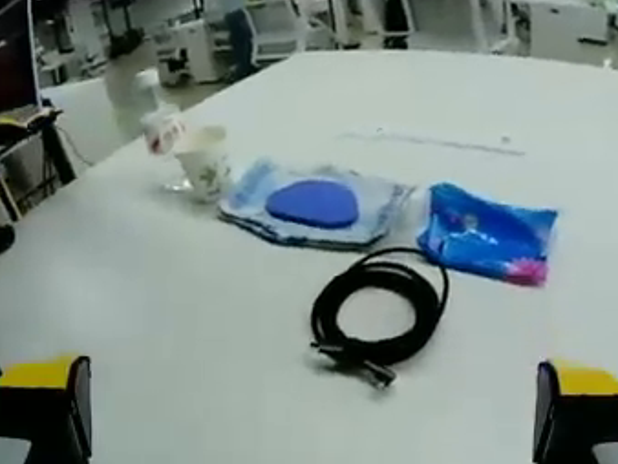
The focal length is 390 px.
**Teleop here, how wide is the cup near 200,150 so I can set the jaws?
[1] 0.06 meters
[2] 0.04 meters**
[1]

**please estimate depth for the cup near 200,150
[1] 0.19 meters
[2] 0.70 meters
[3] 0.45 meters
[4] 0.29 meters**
[3]

